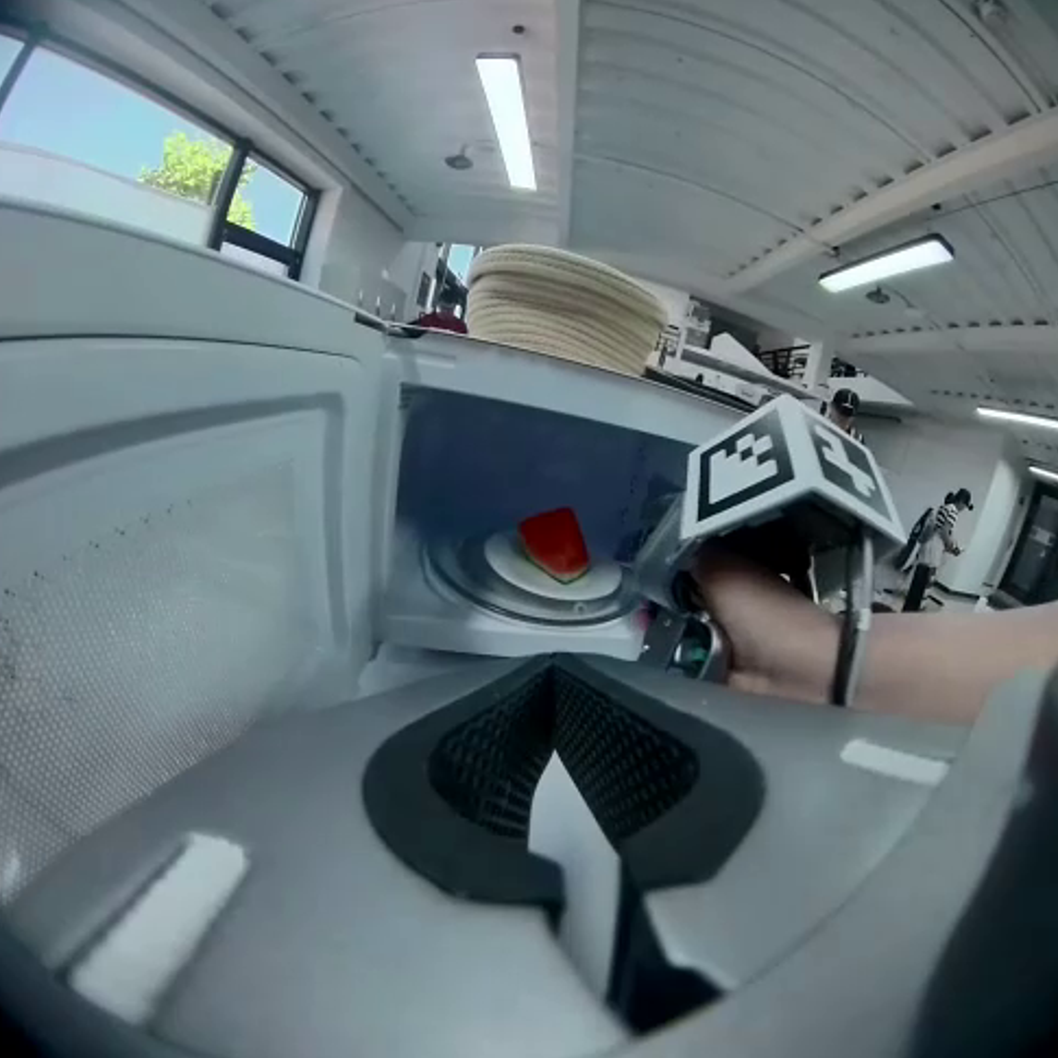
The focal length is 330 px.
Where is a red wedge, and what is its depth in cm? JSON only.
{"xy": [555, 539], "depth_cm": 34.9}
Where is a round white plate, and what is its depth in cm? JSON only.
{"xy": [592, 585], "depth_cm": 33.7}
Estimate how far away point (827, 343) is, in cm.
336.9
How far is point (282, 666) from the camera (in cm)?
12.0
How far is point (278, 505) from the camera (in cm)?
11.2
